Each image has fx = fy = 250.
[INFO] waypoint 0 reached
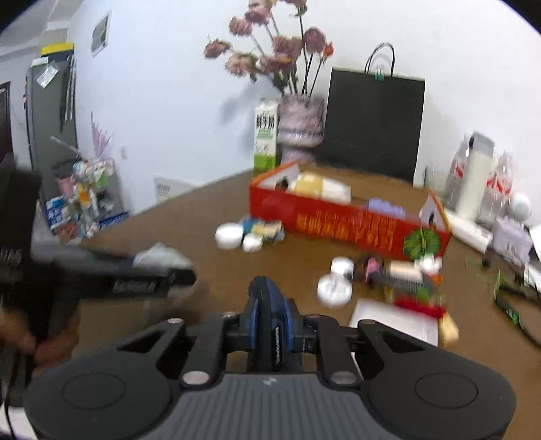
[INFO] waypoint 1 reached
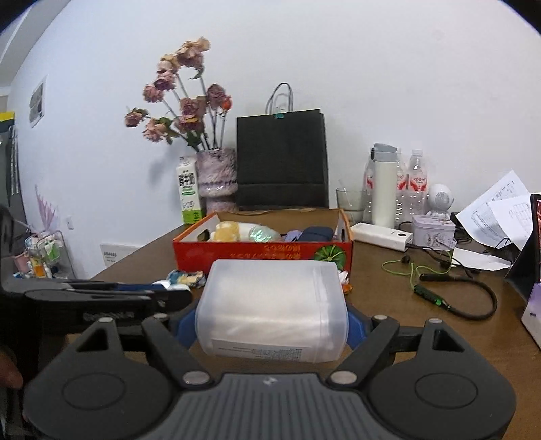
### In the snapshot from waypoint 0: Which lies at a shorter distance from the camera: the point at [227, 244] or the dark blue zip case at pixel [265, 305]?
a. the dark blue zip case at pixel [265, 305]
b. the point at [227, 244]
a.

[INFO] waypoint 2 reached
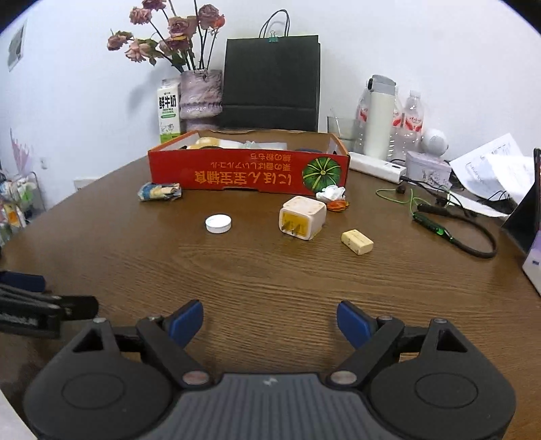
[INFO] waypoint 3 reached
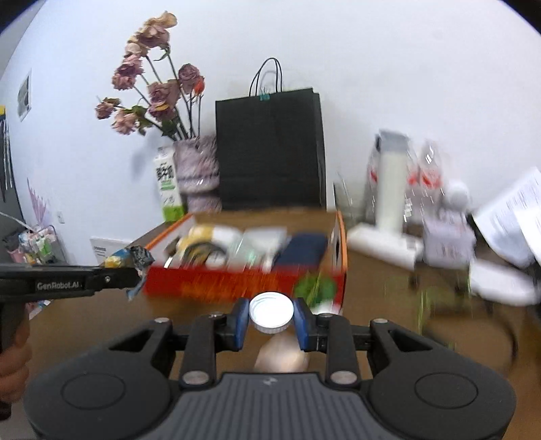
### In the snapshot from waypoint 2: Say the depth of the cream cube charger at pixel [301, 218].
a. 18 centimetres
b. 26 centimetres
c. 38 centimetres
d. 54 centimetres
b.

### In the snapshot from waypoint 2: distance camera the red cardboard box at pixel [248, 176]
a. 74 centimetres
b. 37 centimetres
b.

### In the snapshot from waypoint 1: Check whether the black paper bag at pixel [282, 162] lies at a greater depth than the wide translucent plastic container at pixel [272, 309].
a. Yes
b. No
a.

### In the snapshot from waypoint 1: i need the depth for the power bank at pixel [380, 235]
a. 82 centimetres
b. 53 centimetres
b.

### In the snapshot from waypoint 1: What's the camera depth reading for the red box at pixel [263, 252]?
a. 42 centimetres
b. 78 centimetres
a.

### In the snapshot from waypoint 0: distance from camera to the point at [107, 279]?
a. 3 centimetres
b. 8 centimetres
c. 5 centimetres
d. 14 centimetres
d.

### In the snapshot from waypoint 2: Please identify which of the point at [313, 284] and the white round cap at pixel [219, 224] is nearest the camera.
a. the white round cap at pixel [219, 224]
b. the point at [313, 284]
b.

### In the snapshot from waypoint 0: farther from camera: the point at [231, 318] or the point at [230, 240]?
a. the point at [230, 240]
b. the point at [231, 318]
a.

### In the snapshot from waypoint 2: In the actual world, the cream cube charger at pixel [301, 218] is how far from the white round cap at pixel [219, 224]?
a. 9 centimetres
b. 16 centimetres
a.

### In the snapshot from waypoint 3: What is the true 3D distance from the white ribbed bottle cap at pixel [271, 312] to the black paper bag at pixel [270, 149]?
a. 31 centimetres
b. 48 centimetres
b.

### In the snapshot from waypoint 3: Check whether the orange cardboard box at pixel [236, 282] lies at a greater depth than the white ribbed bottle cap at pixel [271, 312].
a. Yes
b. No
a.

